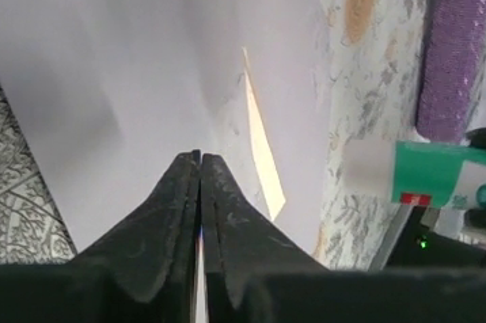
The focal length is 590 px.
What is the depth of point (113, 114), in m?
0.160
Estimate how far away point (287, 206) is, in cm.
27.6
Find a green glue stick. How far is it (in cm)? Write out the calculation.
Pixel: (431, 174)
Opposite edges: (478, 208), (483, 150)
Apparent size = √((483 − 478)² + (208 − 150)²) = 58 px
True size ≈ 1.7 cm
Distance = focal length × true size / apparent size = 590 × 1.7 / 58 = 17.3 cm
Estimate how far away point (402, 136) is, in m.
0.453
